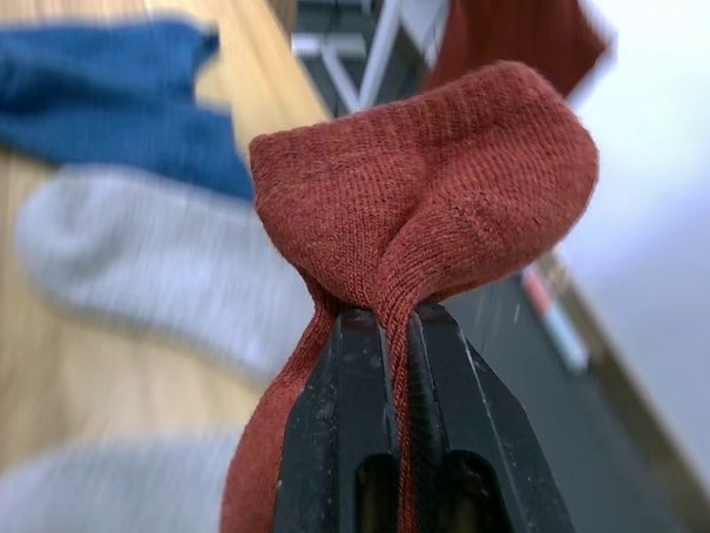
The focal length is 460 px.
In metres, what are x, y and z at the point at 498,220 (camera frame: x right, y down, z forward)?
(0.029, -0.009, 0.092)

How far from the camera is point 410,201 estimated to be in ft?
0.328

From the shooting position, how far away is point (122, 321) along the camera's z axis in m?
0.220

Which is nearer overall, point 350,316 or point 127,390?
point 350,316

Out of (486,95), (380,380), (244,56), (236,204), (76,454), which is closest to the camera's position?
(380,380)

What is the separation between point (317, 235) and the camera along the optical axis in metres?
0.101

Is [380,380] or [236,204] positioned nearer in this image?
[380,380]

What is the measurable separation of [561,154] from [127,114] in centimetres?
29.0

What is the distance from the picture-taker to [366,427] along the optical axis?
0.062m

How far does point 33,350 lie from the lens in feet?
0.675

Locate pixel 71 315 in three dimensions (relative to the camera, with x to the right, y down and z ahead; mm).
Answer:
(-138, 24, 220)

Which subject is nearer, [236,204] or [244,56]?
[236,204]

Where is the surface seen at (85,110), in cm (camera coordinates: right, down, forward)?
(-17.0, -9.8, 28.2)

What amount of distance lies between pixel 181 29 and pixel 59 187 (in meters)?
0.186

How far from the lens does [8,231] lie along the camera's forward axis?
0.234 m

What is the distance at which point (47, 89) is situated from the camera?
0.884 ft

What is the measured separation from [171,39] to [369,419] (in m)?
0.370

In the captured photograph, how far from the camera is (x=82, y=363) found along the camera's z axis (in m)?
0.208

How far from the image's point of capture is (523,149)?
95 mm

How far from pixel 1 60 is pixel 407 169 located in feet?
0.929

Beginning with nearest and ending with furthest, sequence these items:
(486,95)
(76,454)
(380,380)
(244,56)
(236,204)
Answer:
(380,380) < (486,95) < (76,454) < (236,204) < (244,56)

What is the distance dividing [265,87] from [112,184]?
159 mm

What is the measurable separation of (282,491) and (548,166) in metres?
0.078
